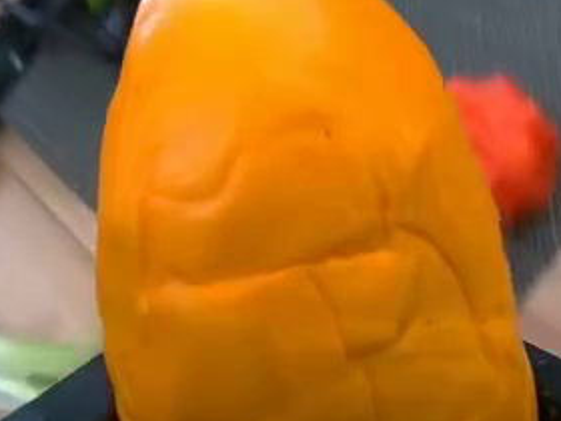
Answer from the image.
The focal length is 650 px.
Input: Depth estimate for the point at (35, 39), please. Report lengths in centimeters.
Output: The point at (35, 39) sits about 60.6 cm away.
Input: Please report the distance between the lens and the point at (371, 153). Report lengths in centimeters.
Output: Roughly 6.5 cm from the viewpoint.
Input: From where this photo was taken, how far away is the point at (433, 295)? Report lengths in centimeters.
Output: It's roughly 6.8 cm from the lens.
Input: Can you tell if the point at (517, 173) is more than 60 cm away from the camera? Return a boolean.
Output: false
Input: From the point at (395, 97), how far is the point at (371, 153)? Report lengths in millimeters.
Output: Straight line: 8 mm.
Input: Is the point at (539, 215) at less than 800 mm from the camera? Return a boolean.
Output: true
